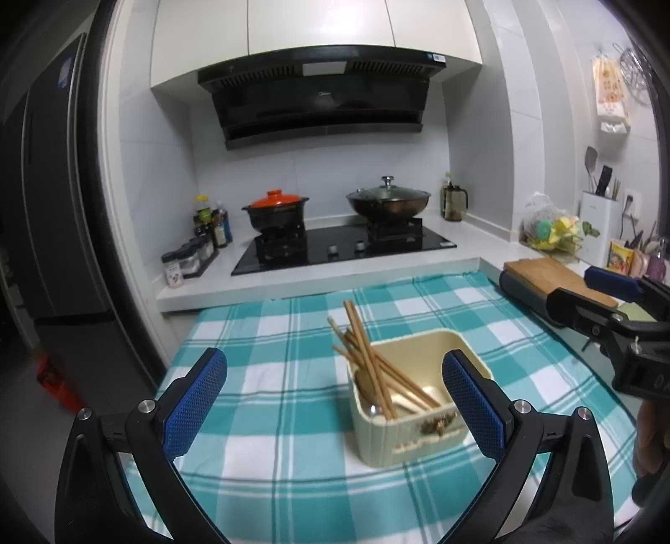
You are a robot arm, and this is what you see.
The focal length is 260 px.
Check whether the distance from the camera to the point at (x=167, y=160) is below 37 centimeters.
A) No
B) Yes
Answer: A
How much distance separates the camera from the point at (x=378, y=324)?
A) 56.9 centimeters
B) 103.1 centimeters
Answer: A
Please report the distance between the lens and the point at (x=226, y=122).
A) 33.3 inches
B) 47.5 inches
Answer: A
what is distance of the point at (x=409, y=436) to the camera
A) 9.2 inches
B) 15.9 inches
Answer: A
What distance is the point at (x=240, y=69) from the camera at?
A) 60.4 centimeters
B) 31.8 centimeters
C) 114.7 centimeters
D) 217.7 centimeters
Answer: A
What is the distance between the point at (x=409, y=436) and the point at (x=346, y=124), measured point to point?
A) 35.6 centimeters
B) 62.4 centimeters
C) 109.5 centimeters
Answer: C
